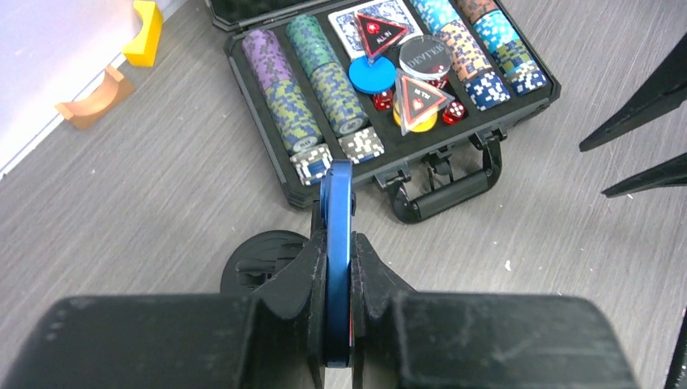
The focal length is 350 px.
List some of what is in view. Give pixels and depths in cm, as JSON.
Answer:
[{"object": "open poker chip case", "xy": [305, 165], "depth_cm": 33.7}, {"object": "round black stand", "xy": [258, 258], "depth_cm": 35.5}, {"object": "tabletop", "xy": [145, 203], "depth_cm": 37.6}]

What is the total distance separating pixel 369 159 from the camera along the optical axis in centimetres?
34.2

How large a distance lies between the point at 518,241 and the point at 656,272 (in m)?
0.163

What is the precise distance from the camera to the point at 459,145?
38.5 cm

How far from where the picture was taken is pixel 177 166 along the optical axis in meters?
0.391

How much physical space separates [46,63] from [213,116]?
0.581 feet

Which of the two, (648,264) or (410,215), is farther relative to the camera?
(648,264)

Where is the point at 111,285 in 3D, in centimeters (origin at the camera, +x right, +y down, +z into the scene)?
(-23.4, 9.1, 35.0)

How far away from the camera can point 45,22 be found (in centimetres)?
35.2

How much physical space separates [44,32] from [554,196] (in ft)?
1.918

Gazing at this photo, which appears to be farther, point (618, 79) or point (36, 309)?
point (618, 79)

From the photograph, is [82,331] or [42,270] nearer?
[82,331]

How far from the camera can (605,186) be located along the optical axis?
0.422 meters

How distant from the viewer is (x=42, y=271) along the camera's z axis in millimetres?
349

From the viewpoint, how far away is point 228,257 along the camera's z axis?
1.201ft

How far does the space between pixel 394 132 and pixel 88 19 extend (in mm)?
363

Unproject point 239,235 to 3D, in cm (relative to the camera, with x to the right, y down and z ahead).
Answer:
(-11.1, 4.3, 37.3)

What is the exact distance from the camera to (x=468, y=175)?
0.389 meters
